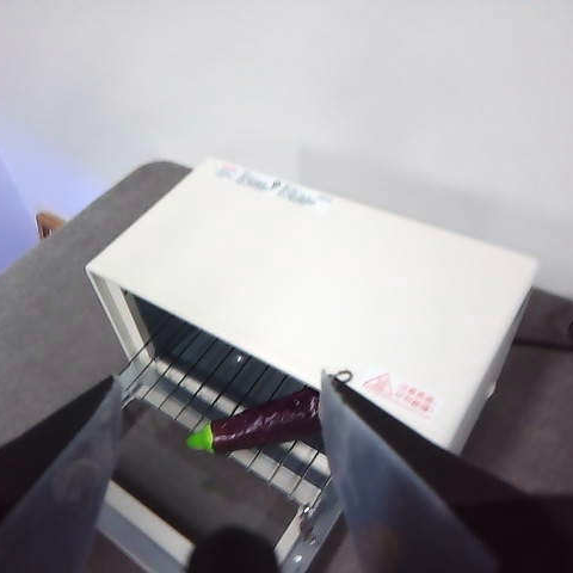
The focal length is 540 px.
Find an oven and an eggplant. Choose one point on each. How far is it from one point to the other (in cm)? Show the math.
Oven: at (336, 264), depth ≈ 47.8 cm
Eggplant: at (270, 420), depth ≈ 48.3 cm
Difference in the image plane ≈ 15.2 cm
Depth difference = 48.3 - 47.8 = 0.5 cm
Distance = √(difference in the image plane² + depth difference²) = √(15.2² + 0.5²) = 15.2 cm
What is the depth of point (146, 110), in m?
0.893
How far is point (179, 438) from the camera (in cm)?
61.2
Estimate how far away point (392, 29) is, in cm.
55.9
